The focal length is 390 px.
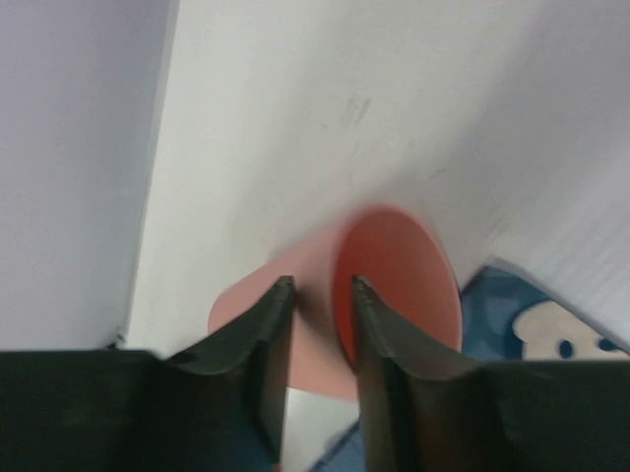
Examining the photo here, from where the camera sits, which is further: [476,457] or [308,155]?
[308,155]

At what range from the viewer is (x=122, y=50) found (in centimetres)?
32.2

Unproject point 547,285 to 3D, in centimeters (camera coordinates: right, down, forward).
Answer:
(9.8, 2.1, 16.4)

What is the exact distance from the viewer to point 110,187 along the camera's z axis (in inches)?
15.65

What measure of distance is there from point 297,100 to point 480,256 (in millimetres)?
131

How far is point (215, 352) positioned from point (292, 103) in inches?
7.00

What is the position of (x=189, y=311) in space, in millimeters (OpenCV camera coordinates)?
(-119, 68, 349)

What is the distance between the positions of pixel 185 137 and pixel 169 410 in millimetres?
284

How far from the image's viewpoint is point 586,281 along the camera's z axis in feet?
0.51

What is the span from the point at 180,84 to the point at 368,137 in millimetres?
165

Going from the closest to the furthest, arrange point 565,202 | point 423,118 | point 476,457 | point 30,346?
point 476,457
point 565,202
point 423,118
point 30,346

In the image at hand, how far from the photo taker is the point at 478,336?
0.612ft

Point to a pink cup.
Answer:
(236, 298)

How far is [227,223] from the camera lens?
28.6 centimetres

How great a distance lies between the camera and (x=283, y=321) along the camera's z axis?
0.349ft

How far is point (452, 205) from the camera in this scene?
0.593ft

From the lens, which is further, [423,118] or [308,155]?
[308,155]

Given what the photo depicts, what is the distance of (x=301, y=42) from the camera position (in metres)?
0.21
